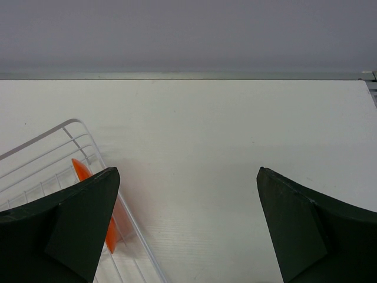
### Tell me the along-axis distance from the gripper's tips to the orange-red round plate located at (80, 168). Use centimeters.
9.6 centimeters

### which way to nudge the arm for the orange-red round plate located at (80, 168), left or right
Left

